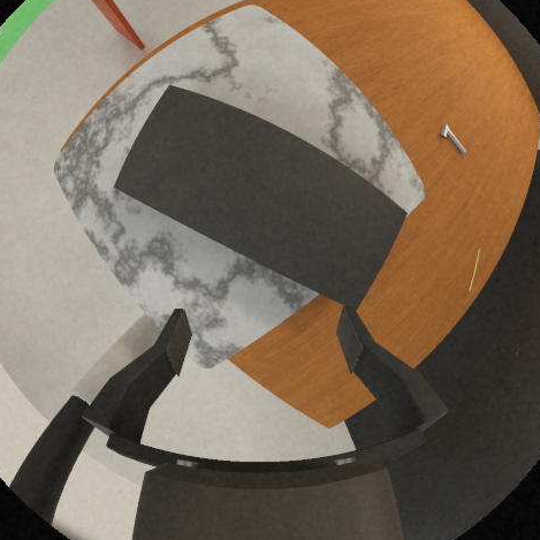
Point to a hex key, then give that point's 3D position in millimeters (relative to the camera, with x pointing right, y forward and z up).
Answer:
(450, 136), at (266, 189, 183)

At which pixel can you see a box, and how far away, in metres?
(261,194), 0.159 metres

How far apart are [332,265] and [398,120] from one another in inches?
8.25

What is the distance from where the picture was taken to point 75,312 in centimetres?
102.5

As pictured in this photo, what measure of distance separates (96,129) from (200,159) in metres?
0.18

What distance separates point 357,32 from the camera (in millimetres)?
146

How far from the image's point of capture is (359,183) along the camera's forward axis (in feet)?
0.53

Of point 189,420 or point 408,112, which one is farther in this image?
point 189,420

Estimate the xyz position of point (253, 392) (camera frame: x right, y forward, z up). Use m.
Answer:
(-0.097, 1.246, -0.795)

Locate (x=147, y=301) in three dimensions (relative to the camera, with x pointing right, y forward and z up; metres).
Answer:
(-0.142, 0.222, -0.039)

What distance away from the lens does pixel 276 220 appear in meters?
0.17

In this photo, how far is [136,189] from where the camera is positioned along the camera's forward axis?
0.15 metres

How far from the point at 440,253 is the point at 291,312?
0.741ft

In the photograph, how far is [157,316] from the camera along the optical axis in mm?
227

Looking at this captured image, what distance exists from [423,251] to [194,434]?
78.62 inches

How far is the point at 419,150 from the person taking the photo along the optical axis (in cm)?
19.9

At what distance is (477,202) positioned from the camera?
223 mm

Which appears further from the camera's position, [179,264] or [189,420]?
[189,420]
